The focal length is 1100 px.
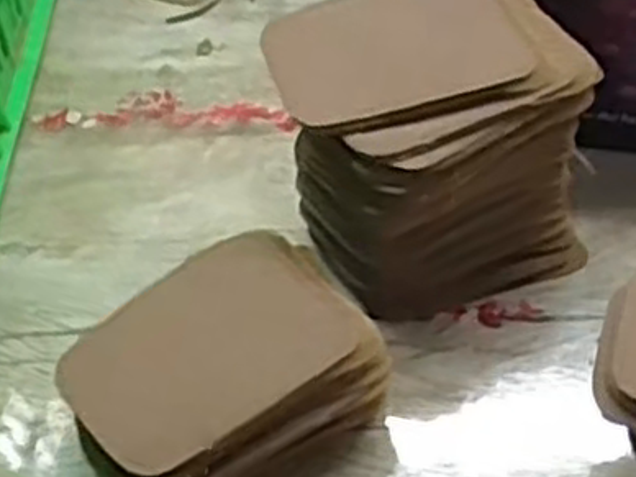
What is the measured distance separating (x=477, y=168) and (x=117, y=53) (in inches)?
12.61

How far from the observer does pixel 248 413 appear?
1.499ft

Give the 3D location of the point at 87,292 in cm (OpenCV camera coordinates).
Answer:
(-12.0, 2.8, 58.9)

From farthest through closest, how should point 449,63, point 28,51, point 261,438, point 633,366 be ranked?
point 28,51, point 449,63, point 261,438, point 633,366

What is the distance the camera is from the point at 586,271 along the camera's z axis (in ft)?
1.874

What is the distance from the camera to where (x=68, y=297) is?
1.925 feet

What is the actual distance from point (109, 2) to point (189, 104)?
0.407ft

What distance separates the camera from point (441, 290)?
21.64 inches

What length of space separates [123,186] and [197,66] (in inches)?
4.46

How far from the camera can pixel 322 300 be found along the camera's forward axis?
0.486 metres

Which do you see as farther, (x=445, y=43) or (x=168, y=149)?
(x=168, y=149)

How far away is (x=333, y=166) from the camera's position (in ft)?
1.665

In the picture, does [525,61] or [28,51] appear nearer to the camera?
[525,61]

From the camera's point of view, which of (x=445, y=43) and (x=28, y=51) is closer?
(x=445, y=43)

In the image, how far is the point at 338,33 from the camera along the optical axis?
0.528 m

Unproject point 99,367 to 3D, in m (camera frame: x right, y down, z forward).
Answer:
(-0.090, 0.054, 0.465)

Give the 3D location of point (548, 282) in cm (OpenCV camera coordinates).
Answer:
(12.0, 2.3, 56.7)

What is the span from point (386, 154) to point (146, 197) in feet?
0.649

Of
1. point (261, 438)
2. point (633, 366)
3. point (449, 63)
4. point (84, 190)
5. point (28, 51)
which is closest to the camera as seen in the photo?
point (633, 366)

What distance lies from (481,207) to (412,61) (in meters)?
0.077

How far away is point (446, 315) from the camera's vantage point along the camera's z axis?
0.556 meters

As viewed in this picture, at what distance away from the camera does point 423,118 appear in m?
0.487

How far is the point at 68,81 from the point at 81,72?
11 millimetres
